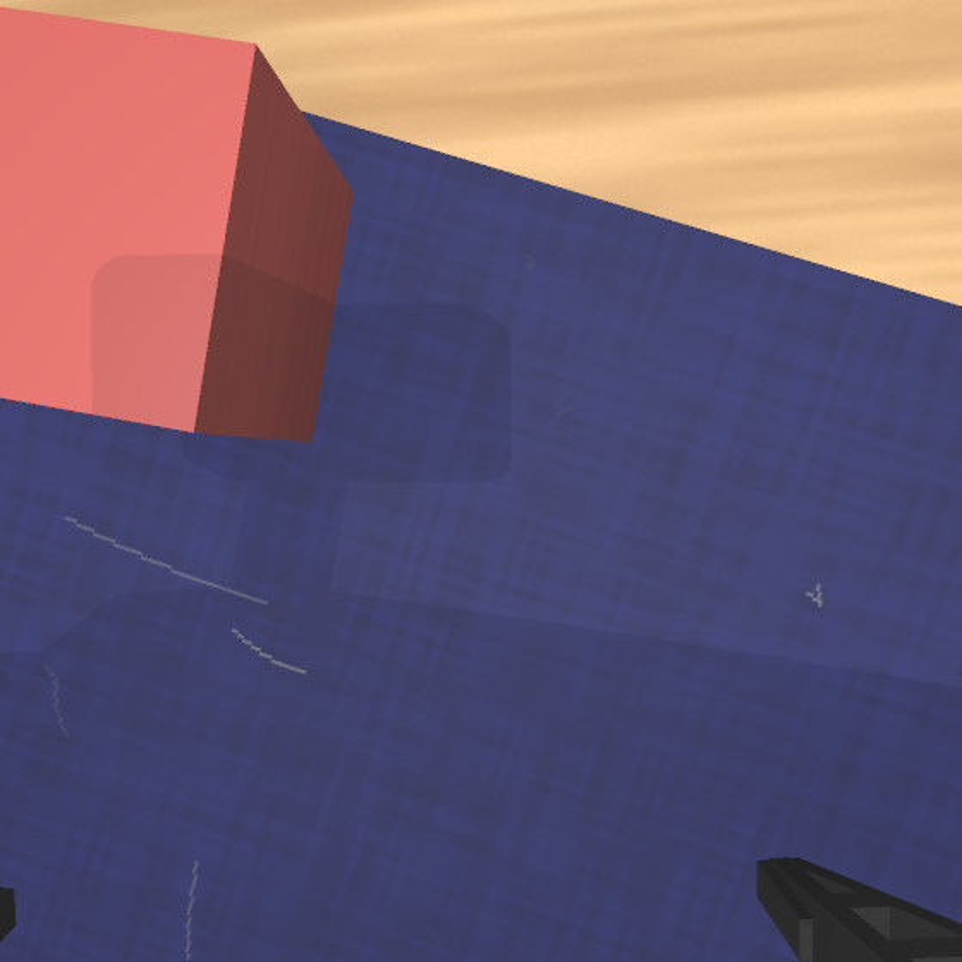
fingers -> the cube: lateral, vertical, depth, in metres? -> left 0.021 meters, then up 0.088 meters, then back 0.024 meters
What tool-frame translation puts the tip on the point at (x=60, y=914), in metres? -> left 0.059 meters, then down 0.015 meters, then forward 0.019 meters
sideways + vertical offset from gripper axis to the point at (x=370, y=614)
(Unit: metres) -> left 0.005 meters, then up 0.038 meters
